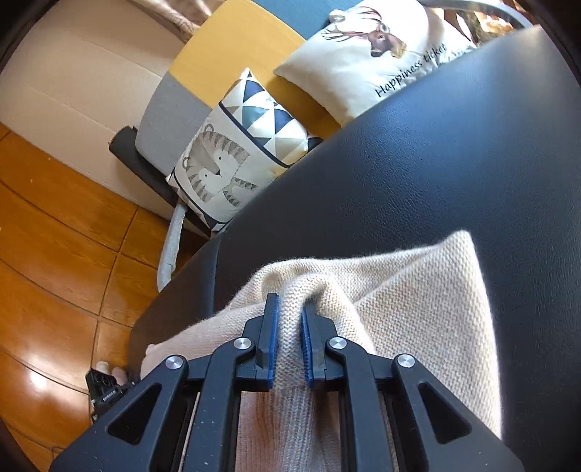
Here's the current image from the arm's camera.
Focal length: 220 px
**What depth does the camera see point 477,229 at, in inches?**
3.5 in

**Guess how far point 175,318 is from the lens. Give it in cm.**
34.2 cm

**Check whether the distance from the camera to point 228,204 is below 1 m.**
Yes

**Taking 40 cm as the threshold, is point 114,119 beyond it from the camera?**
Yes

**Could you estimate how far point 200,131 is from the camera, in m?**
0.612 m

